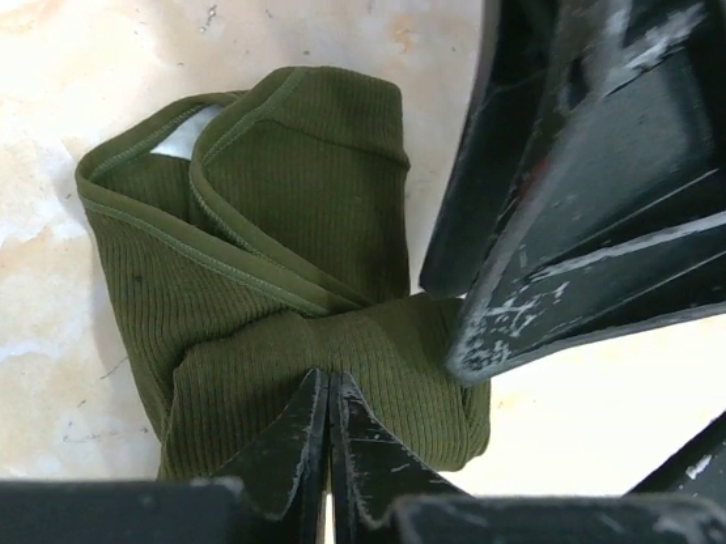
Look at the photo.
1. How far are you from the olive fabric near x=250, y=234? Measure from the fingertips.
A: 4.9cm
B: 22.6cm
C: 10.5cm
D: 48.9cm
A
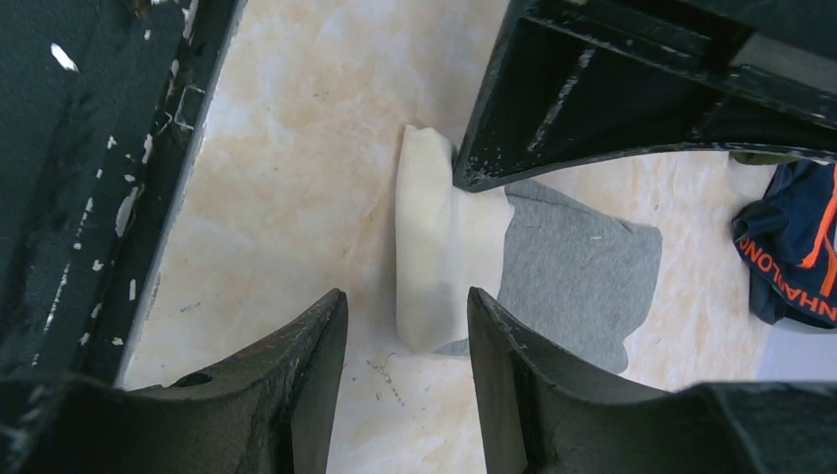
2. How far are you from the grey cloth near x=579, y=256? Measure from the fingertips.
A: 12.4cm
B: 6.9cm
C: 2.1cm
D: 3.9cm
A
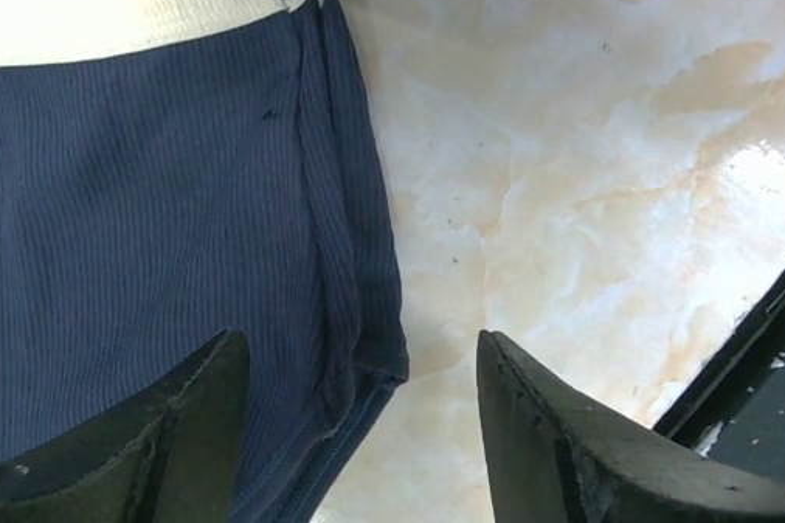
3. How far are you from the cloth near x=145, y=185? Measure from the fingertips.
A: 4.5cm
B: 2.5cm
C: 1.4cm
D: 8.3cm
D
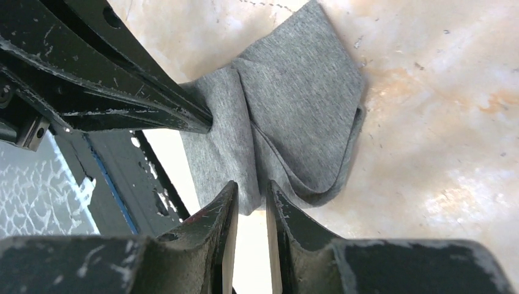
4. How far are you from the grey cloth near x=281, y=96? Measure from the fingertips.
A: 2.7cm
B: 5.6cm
B
